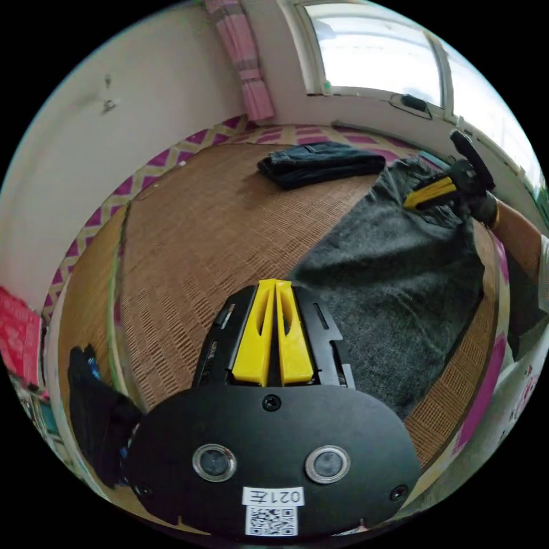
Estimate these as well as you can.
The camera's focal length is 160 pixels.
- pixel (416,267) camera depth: 21.9 cm
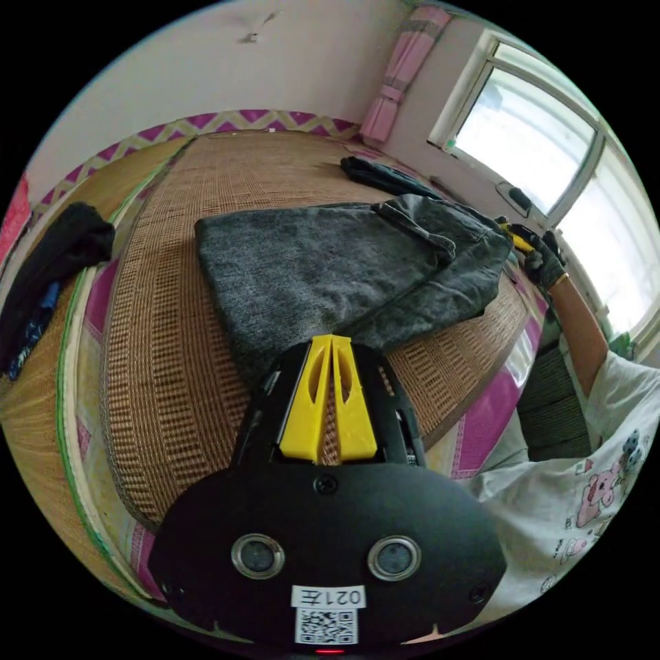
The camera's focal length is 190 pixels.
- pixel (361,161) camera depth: 52.7 cm
